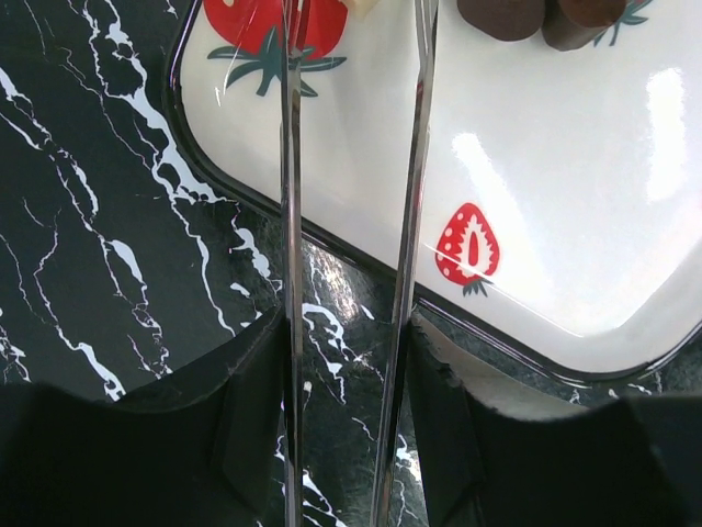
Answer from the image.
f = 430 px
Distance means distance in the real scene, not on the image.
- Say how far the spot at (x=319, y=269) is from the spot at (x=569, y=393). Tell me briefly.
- approx 0.151 metres
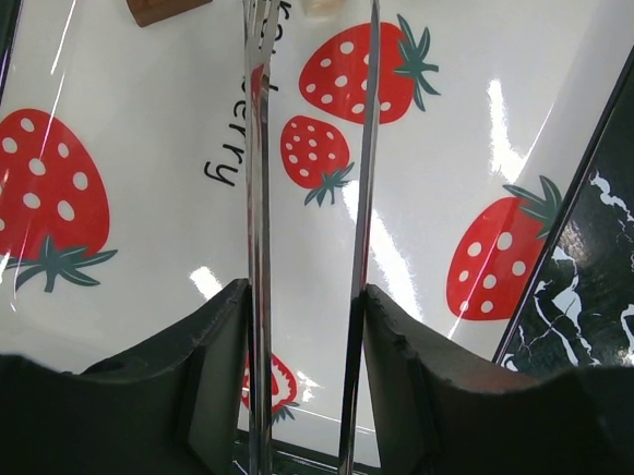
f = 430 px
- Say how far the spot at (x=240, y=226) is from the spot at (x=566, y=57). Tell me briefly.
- approx 0.176 metres
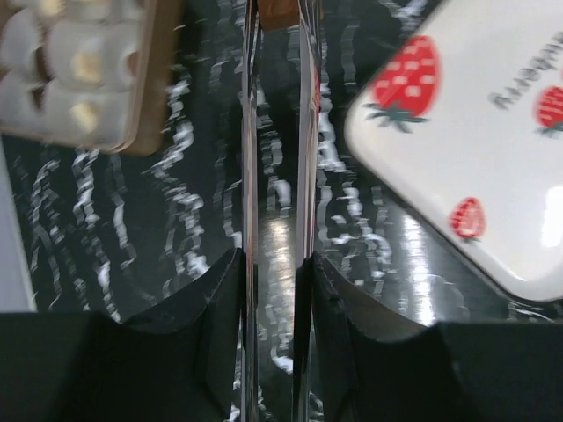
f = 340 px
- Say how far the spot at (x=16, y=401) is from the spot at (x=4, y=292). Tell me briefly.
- approx 0.543 metres
